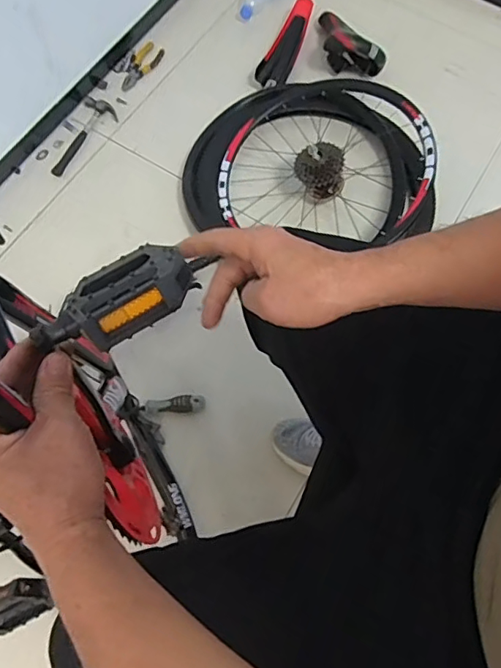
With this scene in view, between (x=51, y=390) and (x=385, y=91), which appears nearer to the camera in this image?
(x=51, y=390)

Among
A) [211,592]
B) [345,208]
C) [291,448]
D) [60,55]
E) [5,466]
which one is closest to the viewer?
[5,466]

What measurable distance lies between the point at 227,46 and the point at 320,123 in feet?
1.172

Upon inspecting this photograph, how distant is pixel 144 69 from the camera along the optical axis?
1319 millimetres

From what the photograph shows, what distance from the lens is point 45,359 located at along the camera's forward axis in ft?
1.158

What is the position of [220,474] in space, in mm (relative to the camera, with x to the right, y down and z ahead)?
(-64, 275, 1019)

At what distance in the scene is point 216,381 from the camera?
108.4 cm

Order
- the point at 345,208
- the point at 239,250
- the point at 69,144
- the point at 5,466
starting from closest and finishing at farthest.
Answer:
the point at 5,466
the point at 239,250
the point at 345,208
the point at 69,144

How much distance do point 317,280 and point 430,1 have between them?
1434 millimetres

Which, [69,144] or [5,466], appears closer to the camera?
[5,466]

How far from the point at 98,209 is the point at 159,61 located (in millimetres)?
453

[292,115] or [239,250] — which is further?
[292,115]

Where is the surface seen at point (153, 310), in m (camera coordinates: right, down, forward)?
(-0.064, -0.015, 0.335)

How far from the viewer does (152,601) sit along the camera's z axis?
302 mm

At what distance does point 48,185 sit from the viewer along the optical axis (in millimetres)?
1179

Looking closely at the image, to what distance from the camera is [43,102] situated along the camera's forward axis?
1185 mm

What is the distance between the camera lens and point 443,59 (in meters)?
1.351

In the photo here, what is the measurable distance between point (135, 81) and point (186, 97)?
13.1cm

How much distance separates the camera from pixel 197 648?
28.8 cm

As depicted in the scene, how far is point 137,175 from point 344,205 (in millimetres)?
490

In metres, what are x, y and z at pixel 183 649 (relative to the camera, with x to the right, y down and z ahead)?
(-0.038, 0.173, 0.284)

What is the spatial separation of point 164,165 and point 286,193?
0.309m

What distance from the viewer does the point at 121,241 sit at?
118.8 cm
